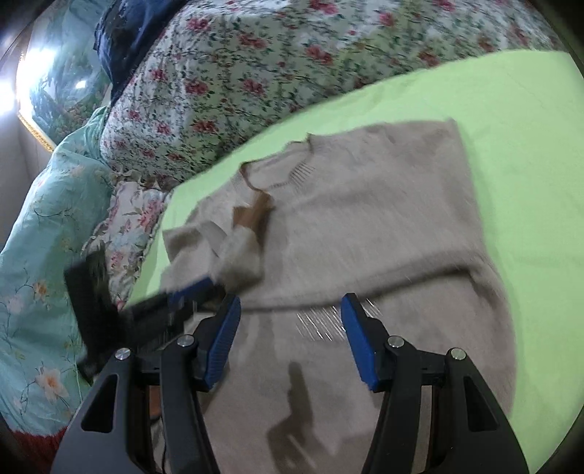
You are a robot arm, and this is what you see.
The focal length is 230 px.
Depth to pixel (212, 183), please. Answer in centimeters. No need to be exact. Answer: 46 cm
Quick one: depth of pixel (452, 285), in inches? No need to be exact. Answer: 5 in
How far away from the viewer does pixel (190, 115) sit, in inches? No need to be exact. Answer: 15 in
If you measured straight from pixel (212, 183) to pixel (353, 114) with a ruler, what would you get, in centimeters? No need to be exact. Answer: 32 cm
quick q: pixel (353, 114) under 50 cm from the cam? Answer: yep
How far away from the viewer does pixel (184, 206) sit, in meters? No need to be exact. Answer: 0.50 m
